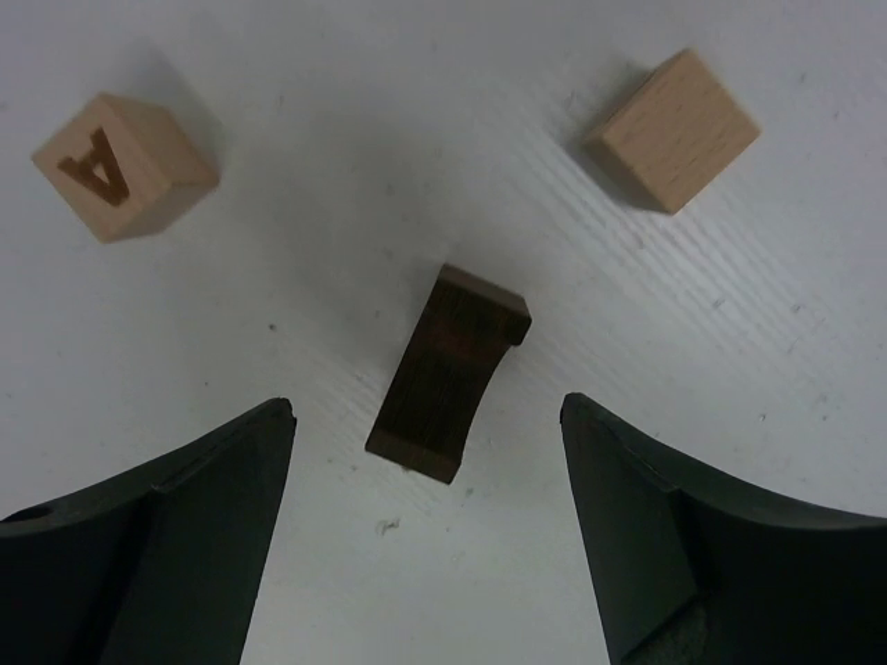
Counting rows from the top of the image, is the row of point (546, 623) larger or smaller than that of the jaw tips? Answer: larger
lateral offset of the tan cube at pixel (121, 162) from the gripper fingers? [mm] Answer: left: 84
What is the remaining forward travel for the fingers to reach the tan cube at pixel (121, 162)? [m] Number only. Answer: 0.051
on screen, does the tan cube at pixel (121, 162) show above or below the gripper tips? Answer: above
